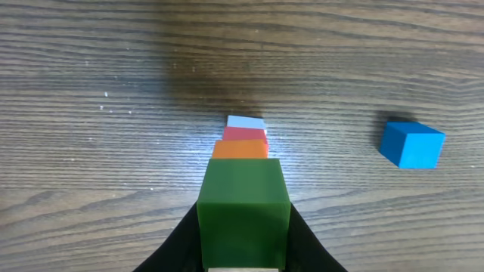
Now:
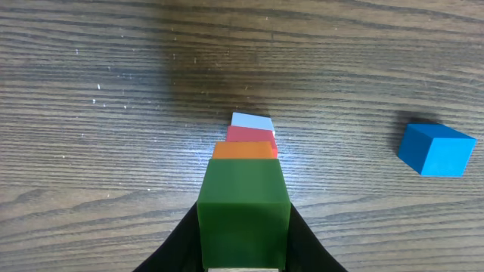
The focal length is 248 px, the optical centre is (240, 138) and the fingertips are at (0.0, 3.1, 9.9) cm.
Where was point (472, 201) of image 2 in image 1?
[449, 192]
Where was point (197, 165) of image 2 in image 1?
[196, 165]
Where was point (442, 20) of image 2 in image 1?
[410, 30]
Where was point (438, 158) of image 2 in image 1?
[413, 153]
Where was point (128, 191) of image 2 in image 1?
[132, 191]
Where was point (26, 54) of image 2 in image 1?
[41, 66]
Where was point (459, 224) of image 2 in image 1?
[439, 214]
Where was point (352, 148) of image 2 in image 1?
[337, 146]
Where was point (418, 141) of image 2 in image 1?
[396, 137]
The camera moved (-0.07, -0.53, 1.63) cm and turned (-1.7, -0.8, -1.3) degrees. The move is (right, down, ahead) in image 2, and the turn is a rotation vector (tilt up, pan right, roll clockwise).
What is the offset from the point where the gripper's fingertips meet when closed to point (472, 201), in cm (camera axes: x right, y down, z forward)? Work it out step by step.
In image 1: (449, 192)
Lens distortion: small
Without the rotation = (449, 192) rotated by (1.7, 0.8, 1.3) degrees = (452, 190)
Disparity in x = 452 - 472 = -20 px
Pixels from centre = 452 - 240 = 212 px
Depth = (focal length * move right - pixels from centre * move ahead) / disparity = (248 * (-0.07) - 212 * 1.63) / (-20) = (-17.36 - 345.56) / (-20) = -362.92 / (-20) = 18.1 cm
Right of the camera = (x - centre x) * depth / focal length = (472 - 240) * 18.1 / 248 = 16.9 cm
Down from the camera = (y - centre y) * depth / focal length = (201 - 138) * 18.1 / 248 = 4.6 cm
Offset = (right, down, depth) - fingertips = (16.9, 4.6, 18.1) - (0.0, 3.1, 9.9) = (16.9, 1.5, 8.2) cm
Between the fingers? no
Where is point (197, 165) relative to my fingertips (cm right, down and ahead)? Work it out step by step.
In image 1: (196, 165)
Lens distortion: small
Without the rotation = (196, 165) rotated by (1.7, 0.8, 1.3) degrees = (199, 157)
Disparity in y = 157 - 165 = -8 px, too small to triangulate
Depth by eye: about 18.1 cm
Right of the camera = (x - centre x) * depth / focal length = (197 - 240) * 18.1 / 248 = -3.1 cm
Down from the camera = (y - centre y) * depth / focal length = (165 - 138) * 18.1 / 248 = 2.0 cm
Offset = (right, down, depth) - fingertips = (-3.1, 2.0, 18.1) - (0.0, 3.1, 9.9) = (-3.1, -1.1, 8.2) cm
Between the fingers? no
